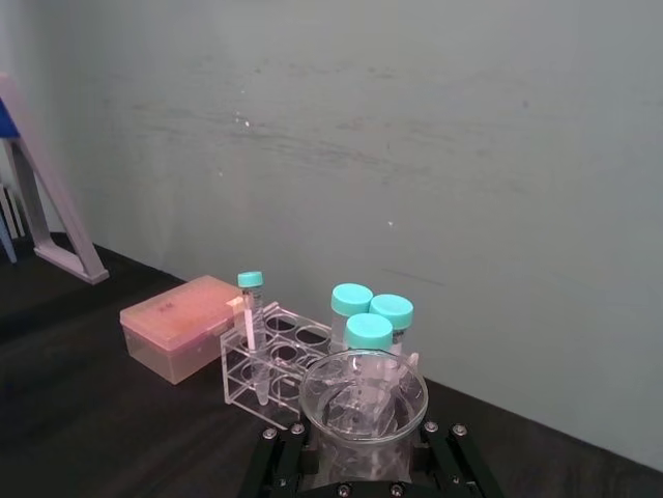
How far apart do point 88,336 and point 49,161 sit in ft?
0.789

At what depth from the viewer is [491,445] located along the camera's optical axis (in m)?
0.347

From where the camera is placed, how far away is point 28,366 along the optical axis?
1.355 feet

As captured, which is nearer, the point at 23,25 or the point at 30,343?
the point at 30,343

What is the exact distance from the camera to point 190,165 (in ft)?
3.024

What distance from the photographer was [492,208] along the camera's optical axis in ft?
1.982

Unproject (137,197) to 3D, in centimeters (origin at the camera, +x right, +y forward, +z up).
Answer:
(-51.1, 107.2, 13.8)

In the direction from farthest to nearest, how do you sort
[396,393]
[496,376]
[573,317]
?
1. [496,376]
2. [573,317]
3. [396,393]

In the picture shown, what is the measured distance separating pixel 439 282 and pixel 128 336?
475 millimetres

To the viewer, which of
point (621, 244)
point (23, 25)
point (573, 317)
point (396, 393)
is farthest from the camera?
point (23, 25)

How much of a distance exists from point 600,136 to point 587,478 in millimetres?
397

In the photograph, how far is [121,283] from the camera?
57.6cm

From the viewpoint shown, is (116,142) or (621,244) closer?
(621,244)

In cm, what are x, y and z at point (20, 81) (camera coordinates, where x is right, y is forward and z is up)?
(-91.9, 119.6, 49.8)

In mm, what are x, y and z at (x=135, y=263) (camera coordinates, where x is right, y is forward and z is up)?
(-310, 643, -21)

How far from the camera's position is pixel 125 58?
92.3cm

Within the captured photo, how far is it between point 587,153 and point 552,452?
1.228 ft

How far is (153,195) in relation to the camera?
3.377 feet

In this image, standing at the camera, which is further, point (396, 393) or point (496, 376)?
point (496, 376)

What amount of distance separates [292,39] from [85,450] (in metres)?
0.645

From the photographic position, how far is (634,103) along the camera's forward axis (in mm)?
480

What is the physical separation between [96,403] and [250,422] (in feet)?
0.477

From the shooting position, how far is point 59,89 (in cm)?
110.5
